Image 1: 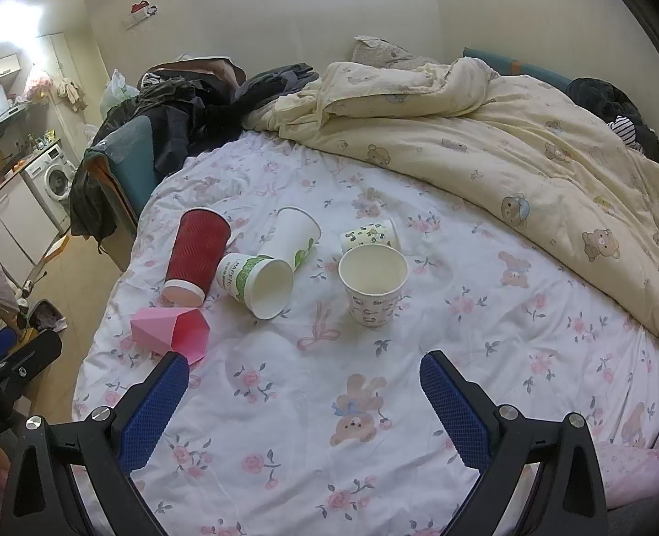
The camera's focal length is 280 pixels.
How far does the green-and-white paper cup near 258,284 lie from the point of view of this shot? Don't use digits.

thirty-one centimetres

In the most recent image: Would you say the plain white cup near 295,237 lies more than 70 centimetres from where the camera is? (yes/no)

no

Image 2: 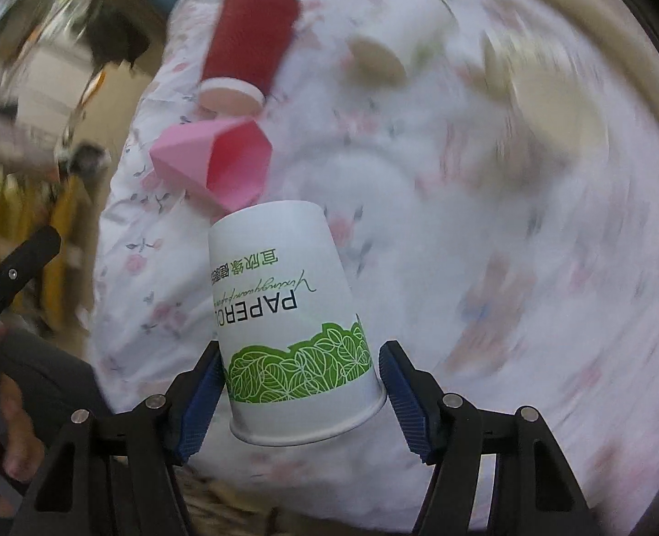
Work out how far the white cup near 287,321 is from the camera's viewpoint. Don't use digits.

nine centimetres

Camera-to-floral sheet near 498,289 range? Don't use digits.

sixteen centimetres

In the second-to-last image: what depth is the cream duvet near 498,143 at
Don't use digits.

forty-six centimetres

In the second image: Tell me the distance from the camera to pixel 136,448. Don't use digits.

five centimetres

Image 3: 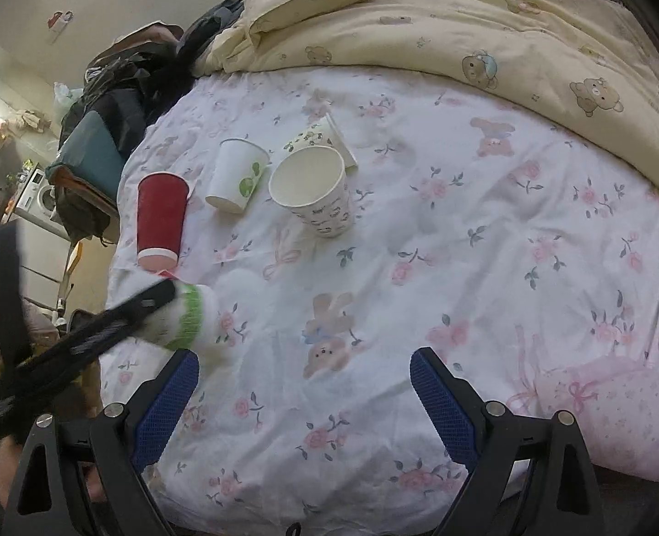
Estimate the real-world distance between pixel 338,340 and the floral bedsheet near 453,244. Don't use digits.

thirteen centimetres

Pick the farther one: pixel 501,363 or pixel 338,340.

pixel 338,340

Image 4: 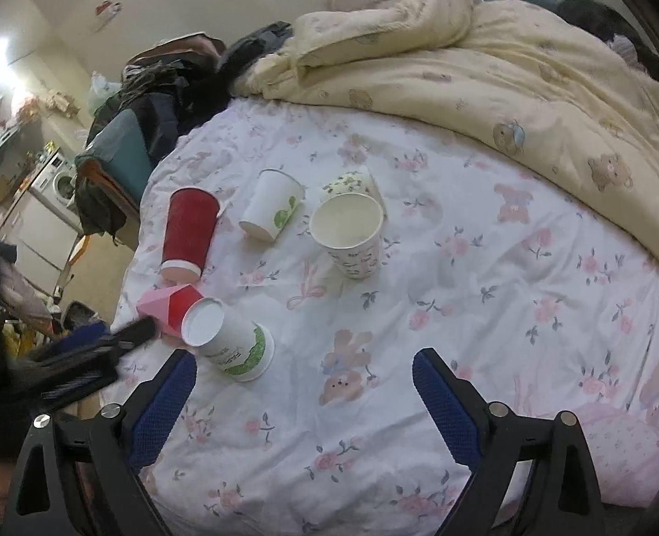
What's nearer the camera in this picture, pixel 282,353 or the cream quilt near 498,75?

pixel 282,353

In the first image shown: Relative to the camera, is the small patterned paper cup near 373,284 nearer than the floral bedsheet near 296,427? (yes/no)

no

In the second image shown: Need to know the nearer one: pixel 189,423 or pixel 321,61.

pixel 189,423

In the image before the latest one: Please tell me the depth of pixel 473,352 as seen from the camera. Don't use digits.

nineteen centimetres

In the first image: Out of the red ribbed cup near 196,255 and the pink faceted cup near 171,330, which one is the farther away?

the red ribbed cup

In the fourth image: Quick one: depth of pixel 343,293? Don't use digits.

thirty centimetres

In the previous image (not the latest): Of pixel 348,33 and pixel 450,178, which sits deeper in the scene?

pixel 348,33

